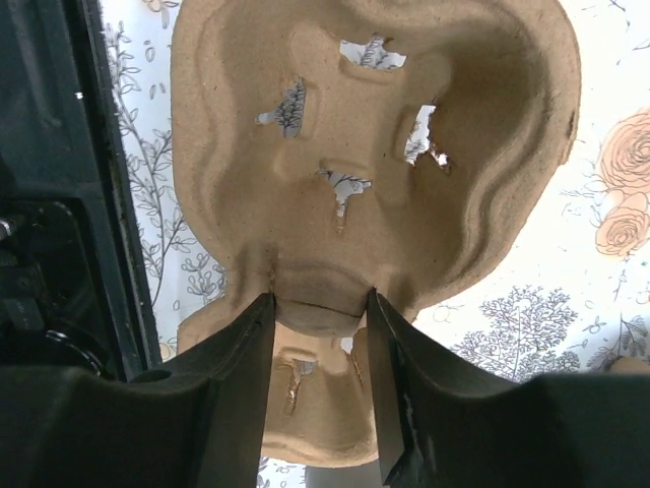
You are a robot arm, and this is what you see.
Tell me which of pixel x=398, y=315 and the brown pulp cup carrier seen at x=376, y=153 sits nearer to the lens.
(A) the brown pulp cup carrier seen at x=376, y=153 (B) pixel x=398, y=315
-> B
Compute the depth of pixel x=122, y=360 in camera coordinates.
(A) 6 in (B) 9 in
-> B
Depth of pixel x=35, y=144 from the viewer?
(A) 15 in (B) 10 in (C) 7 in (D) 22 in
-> C
